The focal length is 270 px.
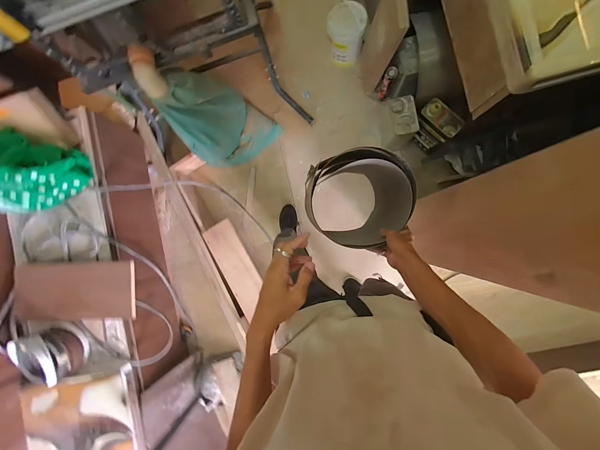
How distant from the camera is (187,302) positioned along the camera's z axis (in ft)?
4.860

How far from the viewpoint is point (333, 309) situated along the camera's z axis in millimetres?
490

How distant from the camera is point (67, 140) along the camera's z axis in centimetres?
104.7

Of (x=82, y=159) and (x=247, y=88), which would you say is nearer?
(x=82, y=159)

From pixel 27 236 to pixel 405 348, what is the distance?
4.948ft

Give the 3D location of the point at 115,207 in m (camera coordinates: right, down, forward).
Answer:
(-0.813, -0.077, 1.173)

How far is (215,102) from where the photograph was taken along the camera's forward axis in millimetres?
1057

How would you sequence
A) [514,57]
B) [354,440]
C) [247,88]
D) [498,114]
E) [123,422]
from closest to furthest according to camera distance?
1. [354,440]
2. [514,57]
3. [123,422]
4. [498,114]
5. [247,88]

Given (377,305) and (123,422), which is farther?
(123,422)

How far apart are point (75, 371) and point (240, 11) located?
141.8cm

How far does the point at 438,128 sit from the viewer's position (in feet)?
3.521

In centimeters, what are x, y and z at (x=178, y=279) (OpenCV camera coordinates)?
(-67.9, 30.7, 149.2)

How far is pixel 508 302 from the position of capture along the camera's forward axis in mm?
1174

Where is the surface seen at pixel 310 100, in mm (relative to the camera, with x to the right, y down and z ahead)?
(55, -650, 1388)

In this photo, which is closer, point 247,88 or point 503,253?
point 503,253

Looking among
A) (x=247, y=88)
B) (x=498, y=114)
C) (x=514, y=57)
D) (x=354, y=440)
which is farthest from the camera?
(x=247, y=88)

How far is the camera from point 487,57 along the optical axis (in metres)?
0.647

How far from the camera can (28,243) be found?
1113 millimetres

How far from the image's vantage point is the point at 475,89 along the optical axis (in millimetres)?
699

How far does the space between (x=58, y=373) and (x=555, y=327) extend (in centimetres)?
196.0

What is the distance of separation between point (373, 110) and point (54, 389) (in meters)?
1.793

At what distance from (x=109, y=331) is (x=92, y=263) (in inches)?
11.12

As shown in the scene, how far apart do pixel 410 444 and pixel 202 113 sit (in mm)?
1124
